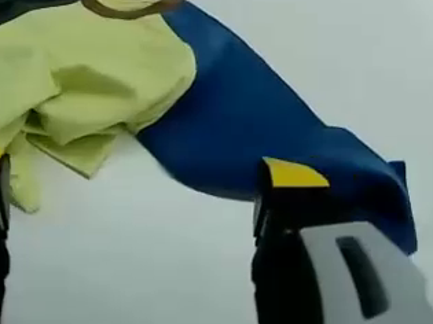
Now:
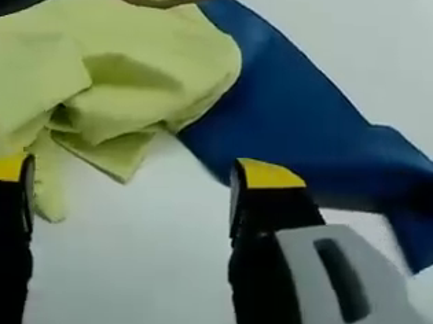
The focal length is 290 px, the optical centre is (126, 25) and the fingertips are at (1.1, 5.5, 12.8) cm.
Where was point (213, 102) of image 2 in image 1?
[168, 106]
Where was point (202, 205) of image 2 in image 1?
[162, 202]
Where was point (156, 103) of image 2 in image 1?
[115, 108]
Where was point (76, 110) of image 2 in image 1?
[45, 115]
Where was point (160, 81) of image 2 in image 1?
[119, 88]
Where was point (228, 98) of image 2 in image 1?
[184, 102]
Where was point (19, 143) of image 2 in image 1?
out of view
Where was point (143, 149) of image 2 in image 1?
[106, 149]
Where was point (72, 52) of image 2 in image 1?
[43, 63]
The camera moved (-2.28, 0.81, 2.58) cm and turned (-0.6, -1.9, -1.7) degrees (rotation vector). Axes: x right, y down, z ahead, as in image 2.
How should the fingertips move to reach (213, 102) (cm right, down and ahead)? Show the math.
Match in image 1: (168, 106)
Lens distortion: too large to triangulate
Depth by eye ≈ 19.6 cm
Right of the camera ≈ 6.2 cm
Down from the camera ≈ 5.5 cm
Offset = (right, down, depth) - fingertips = (6.2, 5.5, 19.6) - (1.1, 5.5, 12.8) = (5.1, 0.0, 6.8) cm
Between the fingers? no
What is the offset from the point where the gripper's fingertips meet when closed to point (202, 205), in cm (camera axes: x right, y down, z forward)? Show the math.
Match in image 1: (162, 202)
Lens distortion: too large to triangulate
Depth by eye ≈ 15.1 cm
Right of the camera ≈ 4.7 cm
Down from the camera ≈ 11.2 cm
Offset = (right, down, depth) - fingertips = (4.7, 11.2, 15.1) - (1.1, 5.5, 12.8) = (3.6, 5.7, 2.3) cm
Between the fingers? no
